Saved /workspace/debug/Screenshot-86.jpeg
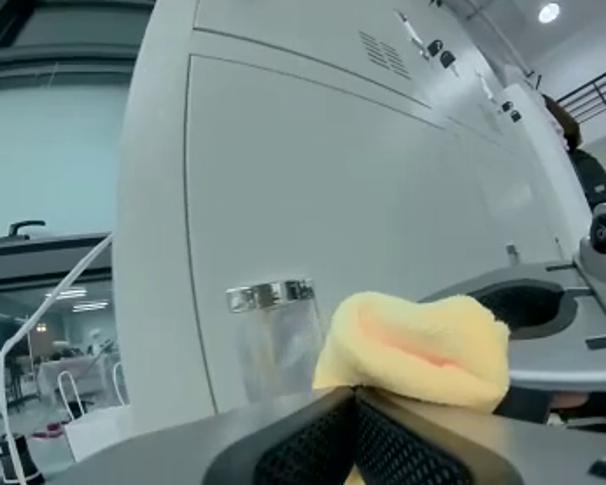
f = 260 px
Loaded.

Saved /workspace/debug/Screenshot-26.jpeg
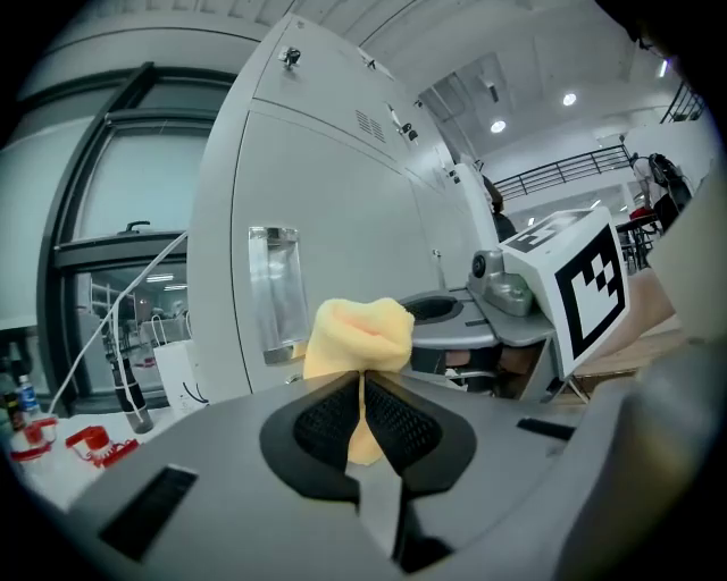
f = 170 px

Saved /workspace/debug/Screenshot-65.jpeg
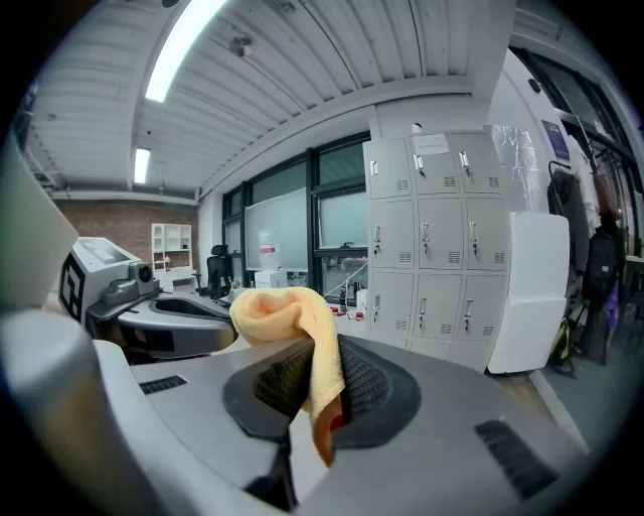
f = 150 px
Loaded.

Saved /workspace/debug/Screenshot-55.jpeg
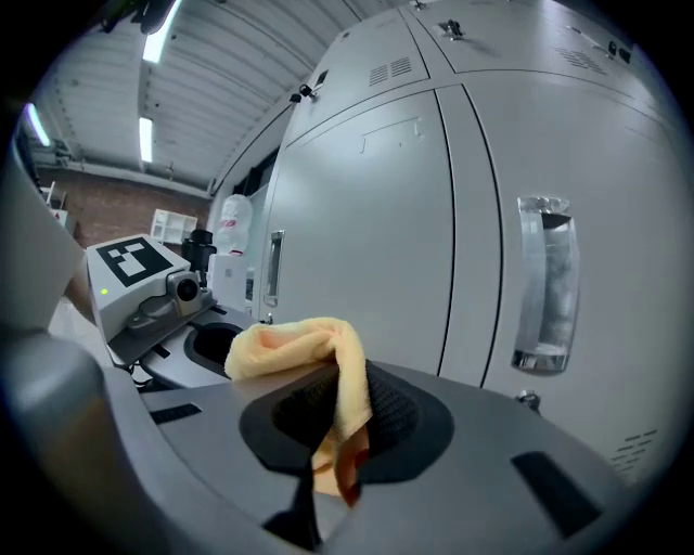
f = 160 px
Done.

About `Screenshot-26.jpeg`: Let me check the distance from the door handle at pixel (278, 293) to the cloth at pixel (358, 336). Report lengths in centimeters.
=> ~8.4 cm
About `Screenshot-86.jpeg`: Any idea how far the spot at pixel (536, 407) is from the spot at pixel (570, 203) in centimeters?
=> ~90.1 cm
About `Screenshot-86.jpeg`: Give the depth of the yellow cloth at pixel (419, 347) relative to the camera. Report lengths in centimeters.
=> ~7.2 cm
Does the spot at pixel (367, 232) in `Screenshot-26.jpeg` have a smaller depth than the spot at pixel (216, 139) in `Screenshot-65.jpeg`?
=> yes
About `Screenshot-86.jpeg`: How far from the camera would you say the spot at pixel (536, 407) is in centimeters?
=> ~5.6 cm
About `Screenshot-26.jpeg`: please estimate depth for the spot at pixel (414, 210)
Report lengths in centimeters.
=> ~29.5 cm
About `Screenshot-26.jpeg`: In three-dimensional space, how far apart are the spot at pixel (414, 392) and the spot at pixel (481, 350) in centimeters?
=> ~4.9 cm
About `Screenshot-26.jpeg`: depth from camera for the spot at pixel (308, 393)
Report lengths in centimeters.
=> ~7.2 cm
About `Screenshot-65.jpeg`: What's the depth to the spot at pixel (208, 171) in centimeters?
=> ~291.9 cm
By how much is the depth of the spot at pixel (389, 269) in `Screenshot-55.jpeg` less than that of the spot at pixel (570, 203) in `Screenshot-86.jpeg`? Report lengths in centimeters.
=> 43.1 cm
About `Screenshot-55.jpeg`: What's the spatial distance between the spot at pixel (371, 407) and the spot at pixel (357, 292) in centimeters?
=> ~8.8 cm
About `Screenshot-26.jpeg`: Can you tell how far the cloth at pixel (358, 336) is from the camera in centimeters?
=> ~8.0 cm
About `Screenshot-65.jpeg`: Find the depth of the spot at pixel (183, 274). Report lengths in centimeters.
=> ~343.9 cm
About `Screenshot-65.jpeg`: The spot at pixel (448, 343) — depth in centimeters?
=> ~78.9 cm
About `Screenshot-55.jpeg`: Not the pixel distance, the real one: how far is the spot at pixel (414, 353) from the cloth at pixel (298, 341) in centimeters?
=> ~8.2 cm
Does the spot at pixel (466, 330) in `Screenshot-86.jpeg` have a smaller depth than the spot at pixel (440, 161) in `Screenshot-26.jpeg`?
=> yes
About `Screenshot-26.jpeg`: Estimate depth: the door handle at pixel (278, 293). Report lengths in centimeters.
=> ~12.9 cm
